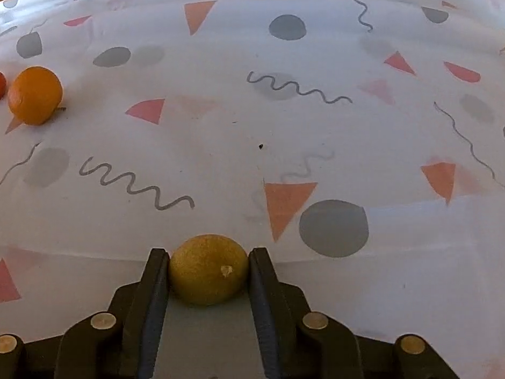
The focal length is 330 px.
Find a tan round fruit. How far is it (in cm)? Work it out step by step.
Location: (207, 271)
Edges: (208, 234), (208, 305)
Apparent size = 305 - 234 = 71 px
Physical size ~ 2.5 cm
Depth = focal length * physical size / apparent size = 330 * 2.5 / 71 = 11.6 cm
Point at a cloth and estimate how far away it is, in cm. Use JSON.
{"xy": [413, 145], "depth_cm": 15.5}
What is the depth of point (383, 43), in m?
0.22
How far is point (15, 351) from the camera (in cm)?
6.2
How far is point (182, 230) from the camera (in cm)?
13.7
